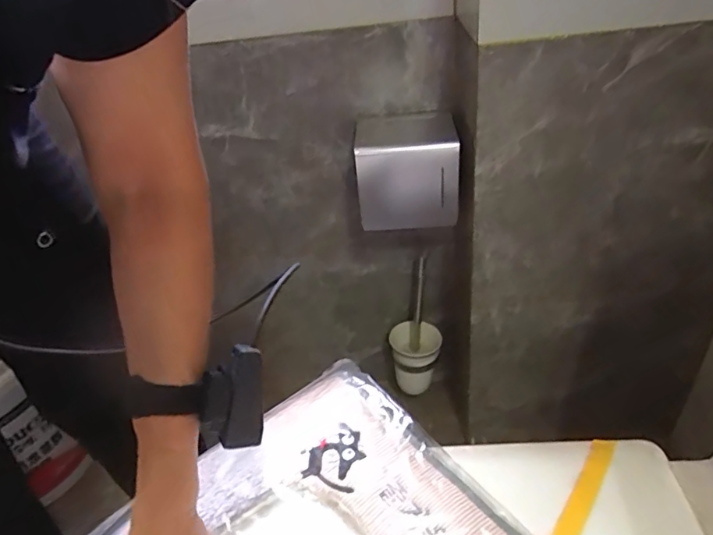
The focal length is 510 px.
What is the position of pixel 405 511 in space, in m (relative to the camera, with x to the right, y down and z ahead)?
(0.041, 0.206, 0.430)

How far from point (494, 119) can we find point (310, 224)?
40.7 centimetres

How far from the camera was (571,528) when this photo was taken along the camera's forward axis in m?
0.408

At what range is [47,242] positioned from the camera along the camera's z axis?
49.9 cm

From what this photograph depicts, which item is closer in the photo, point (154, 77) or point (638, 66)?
point (154, 77)

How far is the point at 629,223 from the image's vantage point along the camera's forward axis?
706mm

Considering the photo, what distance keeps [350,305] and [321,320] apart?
80mm

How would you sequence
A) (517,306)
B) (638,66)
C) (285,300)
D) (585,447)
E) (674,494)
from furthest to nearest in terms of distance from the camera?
(285,300) → (517,306) → (638,66) → (585,447) → (674,494)

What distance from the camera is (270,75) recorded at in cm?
79.1

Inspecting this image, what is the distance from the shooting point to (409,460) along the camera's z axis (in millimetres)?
464

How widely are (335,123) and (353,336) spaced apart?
477 mm

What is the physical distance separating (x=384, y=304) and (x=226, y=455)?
0.567m

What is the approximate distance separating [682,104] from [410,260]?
510 mm

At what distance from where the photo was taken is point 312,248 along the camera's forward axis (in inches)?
38.23

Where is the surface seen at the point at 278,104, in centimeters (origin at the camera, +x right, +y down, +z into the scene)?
(-12.5, -26.0, 81.2)

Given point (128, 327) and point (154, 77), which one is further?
point (128, 327)

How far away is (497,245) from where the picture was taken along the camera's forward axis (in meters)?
0.728

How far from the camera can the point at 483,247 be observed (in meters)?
0.731

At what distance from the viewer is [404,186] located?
76.9 cm

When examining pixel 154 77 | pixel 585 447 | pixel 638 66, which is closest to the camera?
pixel 154 77

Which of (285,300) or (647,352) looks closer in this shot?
(647,352)

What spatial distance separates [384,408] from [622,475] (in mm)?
221

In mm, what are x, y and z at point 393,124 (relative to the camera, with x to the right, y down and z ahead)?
(58, -223, 789)
